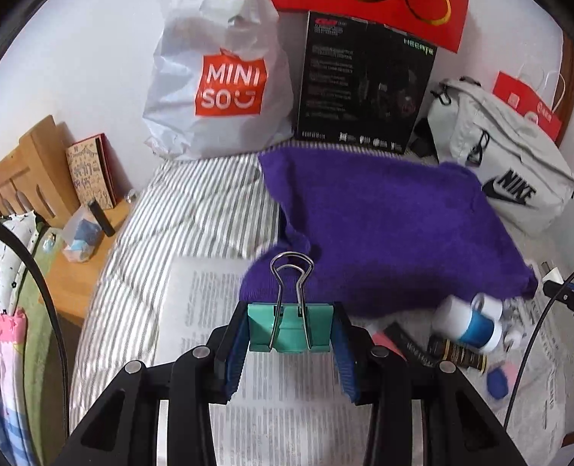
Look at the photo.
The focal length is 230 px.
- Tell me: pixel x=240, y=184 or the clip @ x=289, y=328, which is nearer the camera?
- The clip @ x=289, y=328.
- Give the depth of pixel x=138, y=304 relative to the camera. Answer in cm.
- 18.6 centimetres.
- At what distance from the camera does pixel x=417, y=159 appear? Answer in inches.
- 15.8 inches.
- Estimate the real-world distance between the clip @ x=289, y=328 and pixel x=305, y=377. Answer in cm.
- 8.4 centimetres.
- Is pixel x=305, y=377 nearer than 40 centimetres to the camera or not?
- Yes.
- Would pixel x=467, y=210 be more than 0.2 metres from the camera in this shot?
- Yes.
